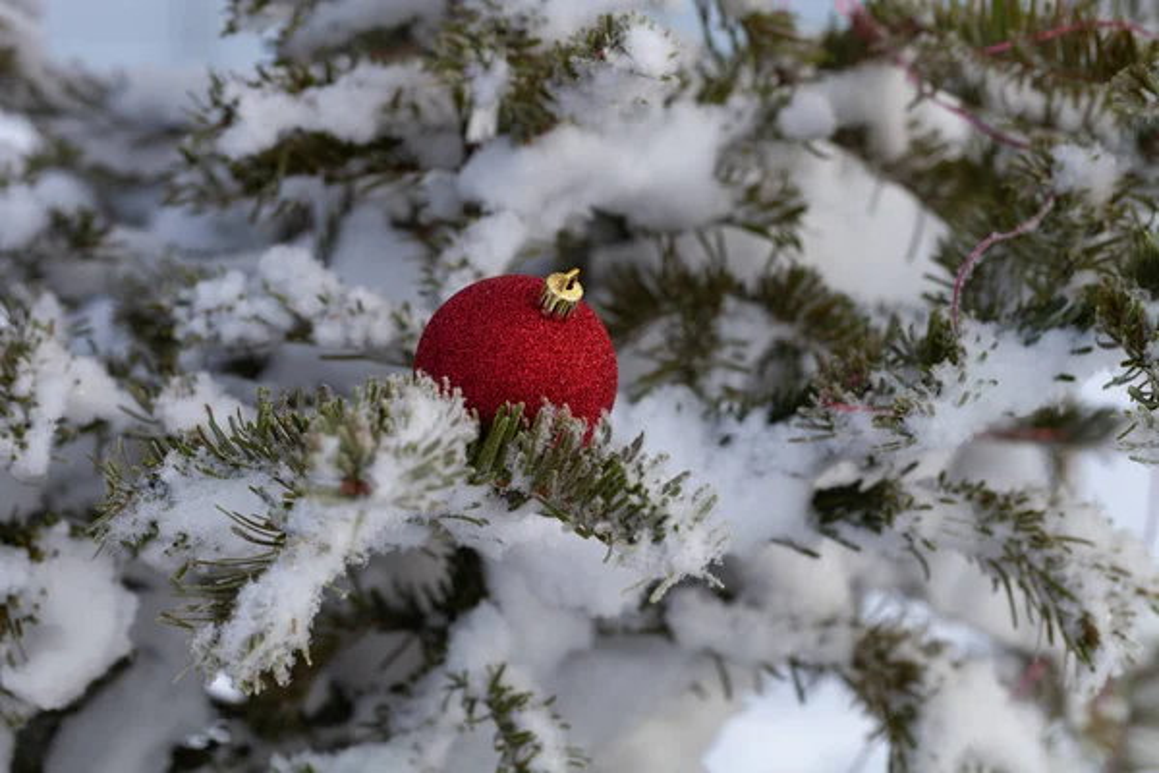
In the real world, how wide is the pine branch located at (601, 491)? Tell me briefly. 3.4 cm wide.
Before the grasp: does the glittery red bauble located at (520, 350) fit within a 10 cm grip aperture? yes
